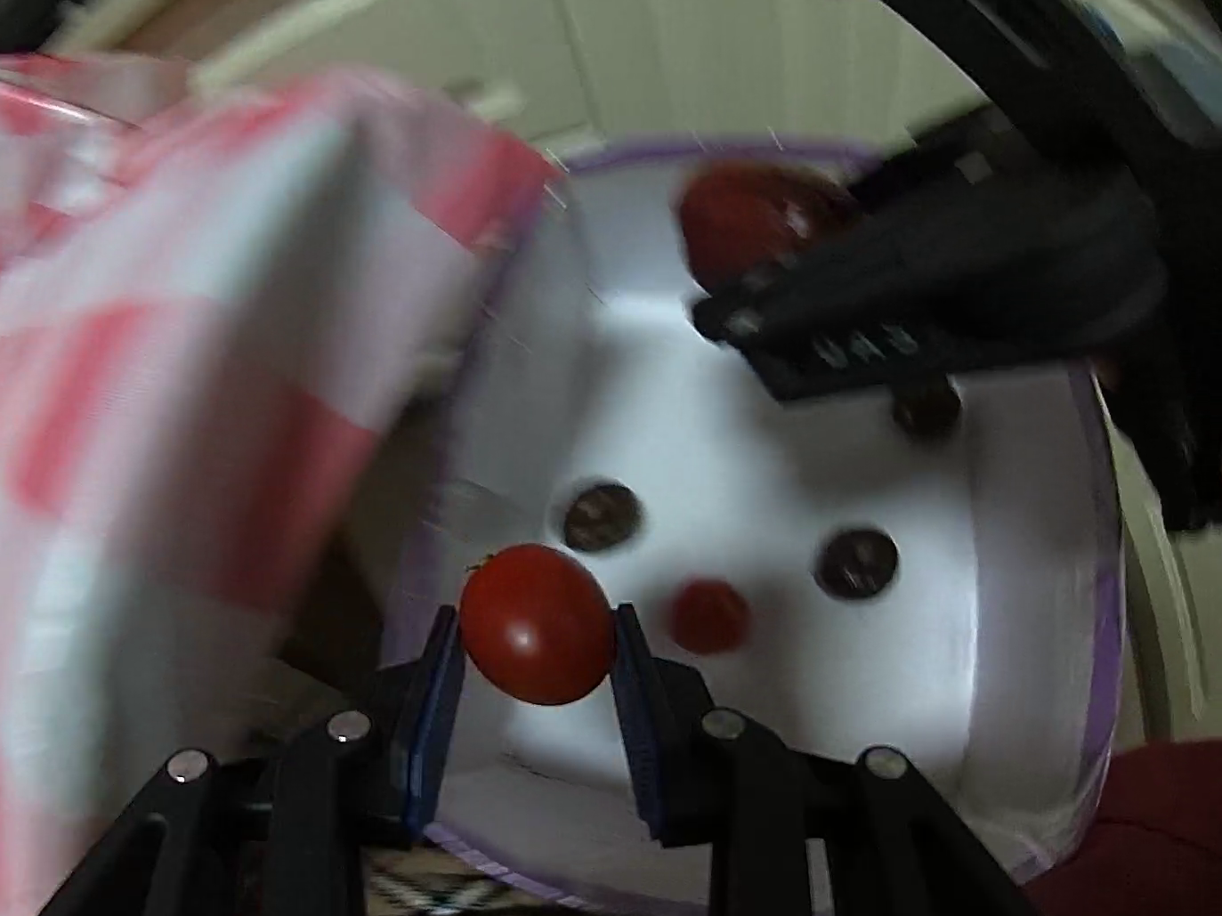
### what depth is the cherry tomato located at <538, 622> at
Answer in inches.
The cherry tomato located at <538, 622> sits about 4.1 inches away.

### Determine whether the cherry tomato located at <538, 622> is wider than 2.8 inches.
no

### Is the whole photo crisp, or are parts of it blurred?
Much of the photo is blurred by motion, though the jaws at the bottom look fairly sharp.

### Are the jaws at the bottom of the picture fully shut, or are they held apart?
They are held partly open, with a round red item between them.

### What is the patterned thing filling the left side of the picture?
Red and white checkered material

